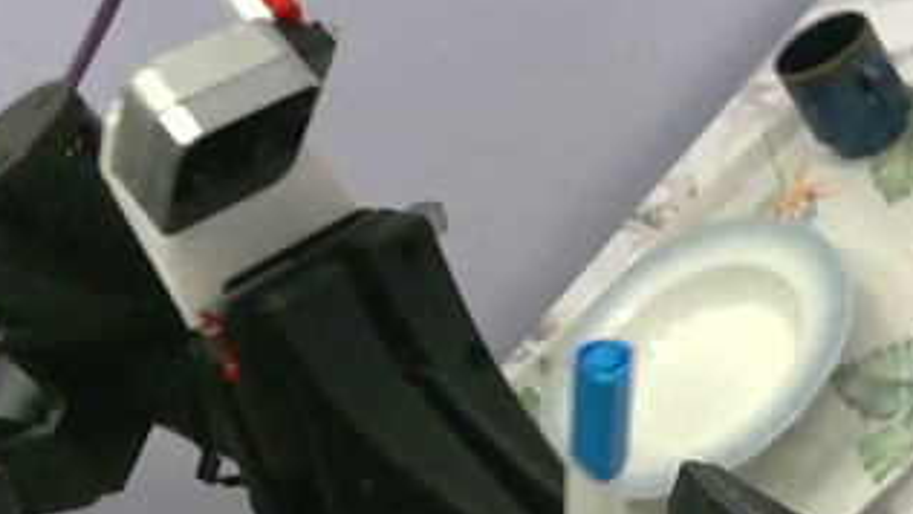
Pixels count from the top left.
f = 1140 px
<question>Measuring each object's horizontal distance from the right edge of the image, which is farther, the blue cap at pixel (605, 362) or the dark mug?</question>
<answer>the blue cap</answer>
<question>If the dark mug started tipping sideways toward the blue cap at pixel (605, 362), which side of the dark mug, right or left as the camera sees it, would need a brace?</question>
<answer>left</answer>
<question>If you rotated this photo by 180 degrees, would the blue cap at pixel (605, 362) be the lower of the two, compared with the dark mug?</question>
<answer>no</answer>
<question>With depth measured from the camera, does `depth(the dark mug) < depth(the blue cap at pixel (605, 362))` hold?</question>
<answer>no</answer>
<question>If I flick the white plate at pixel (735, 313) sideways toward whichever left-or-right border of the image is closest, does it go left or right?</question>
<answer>right</answer>
